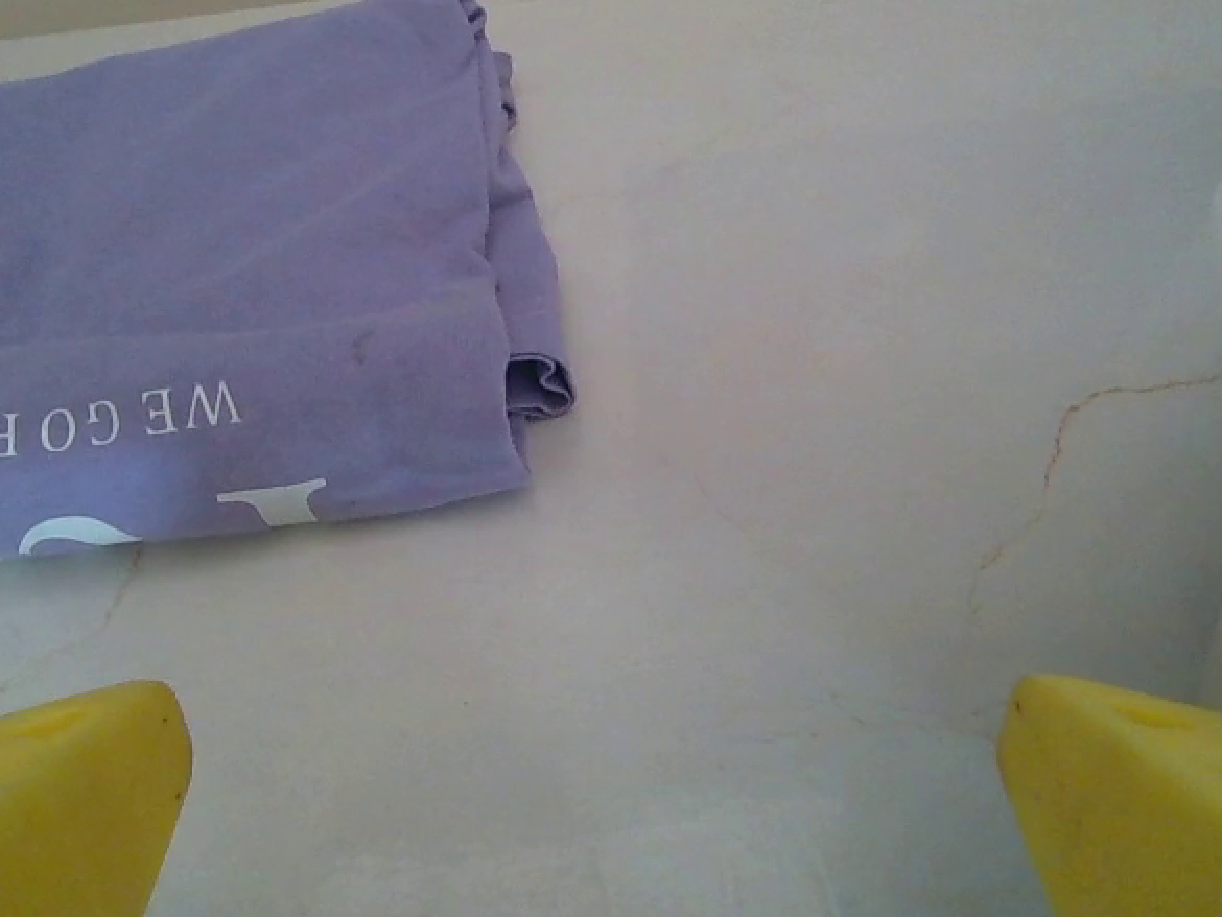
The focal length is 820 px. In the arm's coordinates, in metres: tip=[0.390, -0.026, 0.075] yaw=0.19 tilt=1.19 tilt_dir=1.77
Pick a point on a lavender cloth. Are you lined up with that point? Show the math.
Lavender cloth: pixel (235, 276)
Going straight down, the gripper lands at: (610, 861)
Offset right in the picture ≈ -0.086 m
Offset up in the picture ≈ 0.121 m
Picture right, in the arm's axes = (cos(yaw), sin(yaw)) = (cos(0.19), sin(0.19)) = (0.982, 0.189)
Picture up, in the arm's axes = (-sin(yaw), cos(yaw)) = (-0.189, 0.982)
Move = offset right * picture right + offset up * picture up = -0.086 * (0.982, 0.189) + 0.121 * (-0.189, 0.982) = (-0.107, 0.103) m
Goal = tip + move = (0.390, -0.026) + (-0.107, 0.103) = (0.283, 0.077) m
Length of the move = sqrt((-0.107)^2 + 0.103^2) = 0.149 m
Lined up (within 0.02 m)? 0.149 >= 0.02, so no
